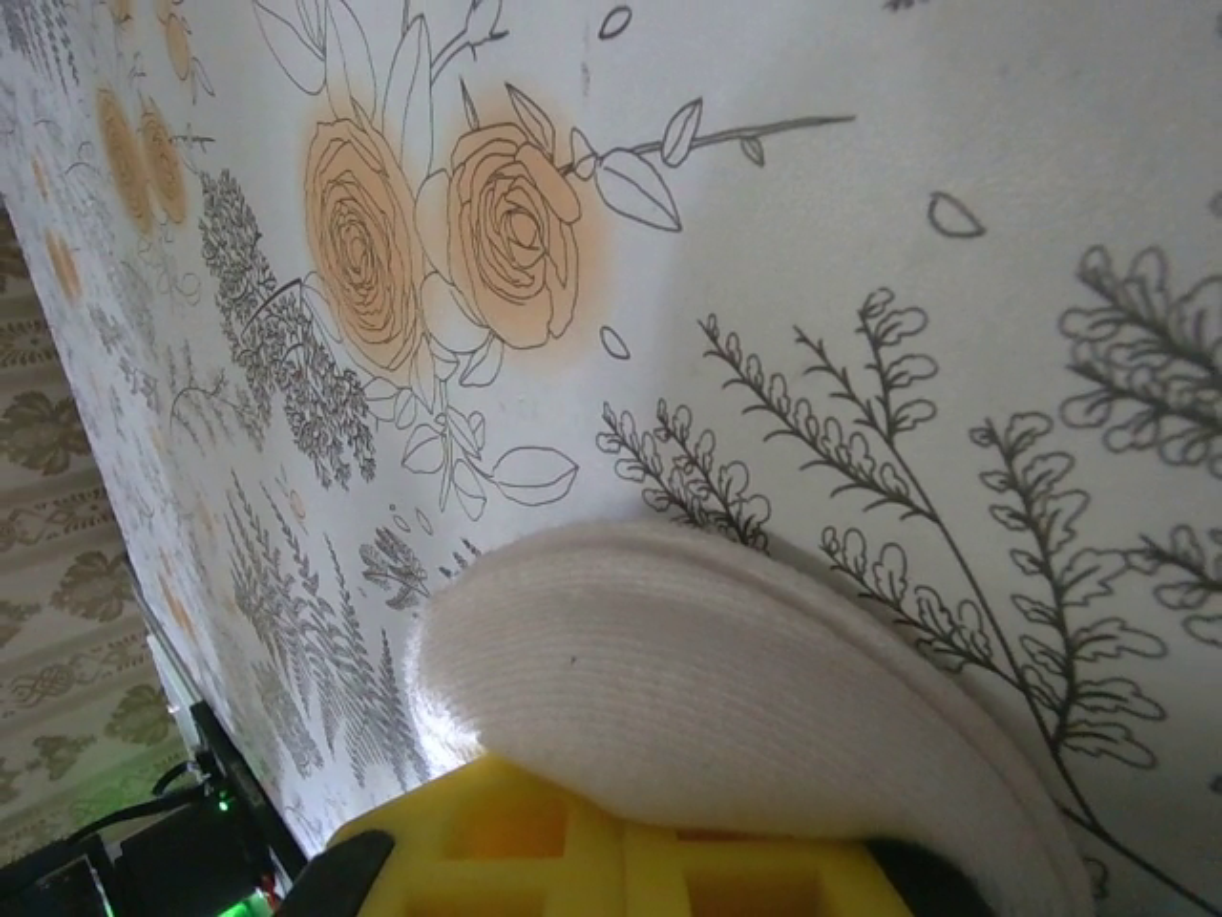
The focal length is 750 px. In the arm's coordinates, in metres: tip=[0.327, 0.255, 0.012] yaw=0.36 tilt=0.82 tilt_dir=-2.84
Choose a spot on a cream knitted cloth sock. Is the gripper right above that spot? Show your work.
Cream knitted cloth sock: pixel (655, 667)
Where the gripper would land: (654, 721)
Offset right in the picture ≈ 0.014 m
Offset up in the picture ≈ 0.025 m
Picture right, in the arm's axes = (cos(yaw), sin(yaw)) = (cos(0.36), sin(0.36)) = (0.936, 0.352)
Picture up, in the arm's axes = (-sin(yaw), cos(yaw)) = (-0.352, 0.936)
Move = offset right * picture right + offset up * picture up = 0.014 * (0.936, 0.352) + 0.025 * (-0.352, 0.936) = (0.004, 0.028) m
Target = tip + move = (0.327, 0.255) + (0.004, 0.028) = (0.331, 0.283) m
Distance to move = sqrt(0.004^2 + 0.028^2) = 0.028 m
Lined up (within 0.02 m)? 0.028 >= 0.02, so no
